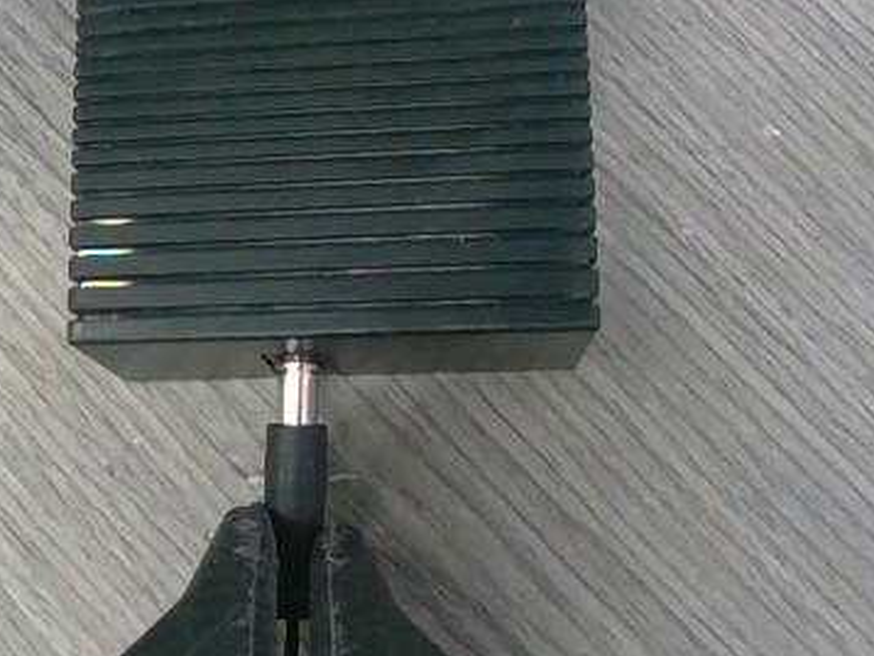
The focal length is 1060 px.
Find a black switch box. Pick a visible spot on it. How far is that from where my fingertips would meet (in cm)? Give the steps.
Where the fingertips would meet: at (298, 548), depth ≈ 14.9 cm
Black switch box: at (336, 94), depth ≈ 12.3 cm
Forward = object depth - fingertip depth = 12.3 - 14.9 = -2.6 cm
Right of the fingertips ≈ 0.5 cm
Down from the fingertips ≈ -5.6 cm
Total distance = √(forward² + right² + down²) = √((-2.6)² + 0.5² + (-5.6)²) = 6.2 cm
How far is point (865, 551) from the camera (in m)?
0.144
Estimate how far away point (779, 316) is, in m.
0.149
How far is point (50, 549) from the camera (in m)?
0.156
